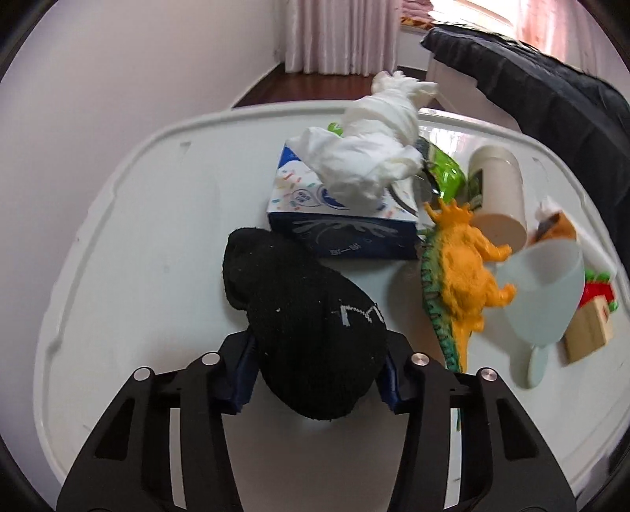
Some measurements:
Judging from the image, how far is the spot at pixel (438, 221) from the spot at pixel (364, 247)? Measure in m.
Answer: 0.043 m
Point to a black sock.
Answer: (299, 299)
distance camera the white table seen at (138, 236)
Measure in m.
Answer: 0.156 m
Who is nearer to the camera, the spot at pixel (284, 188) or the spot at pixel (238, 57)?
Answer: the spot at pixel (284, 188)
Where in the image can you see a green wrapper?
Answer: (445, 169)
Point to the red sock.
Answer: This photo doesn't show any red sock.
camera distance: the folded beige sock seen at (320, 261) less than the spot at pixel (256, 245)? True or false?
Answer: This photo doesn't show any folded beige sock.
